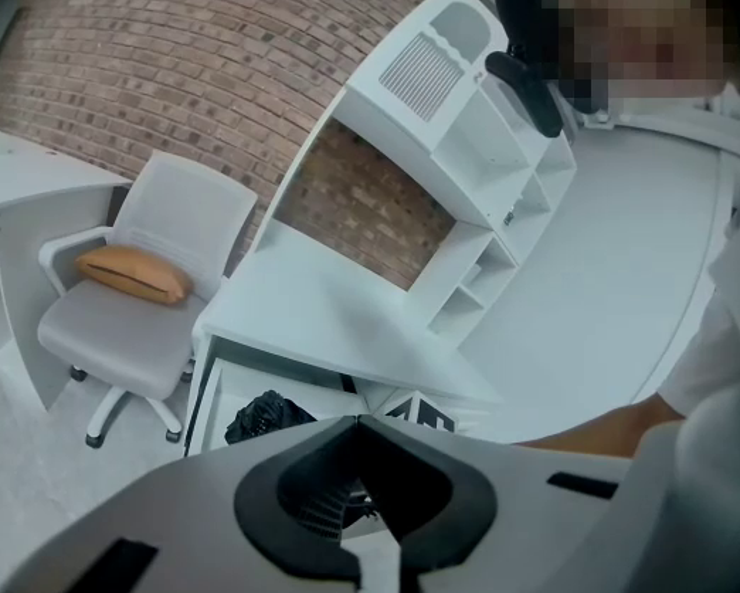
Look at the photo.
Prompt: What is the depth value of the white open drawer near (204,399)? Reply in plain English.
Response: Roughly 253 millimeters from the viewpoint.

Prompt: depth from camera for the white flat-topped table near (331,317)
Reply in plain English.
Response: It's 474 millimeters away.

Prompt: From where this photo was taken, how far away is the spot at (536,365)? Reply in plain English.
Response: Roughly 873 millimeters.

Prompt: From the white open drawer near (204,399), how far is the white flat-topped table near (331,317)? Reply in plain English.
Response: Roughly 297 millimeters in a straight line.

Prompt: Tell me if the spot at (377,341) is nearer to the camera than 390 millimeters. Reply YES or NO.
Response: NO

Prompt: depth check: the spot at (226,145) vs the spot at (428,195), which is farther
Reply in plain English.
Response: The spot at (428,195).

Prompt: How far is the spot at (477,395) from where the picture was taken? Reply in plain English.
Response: That's 615 millimeters.

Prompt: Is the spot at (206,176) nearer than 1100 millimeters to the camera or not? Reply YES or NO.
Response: YES

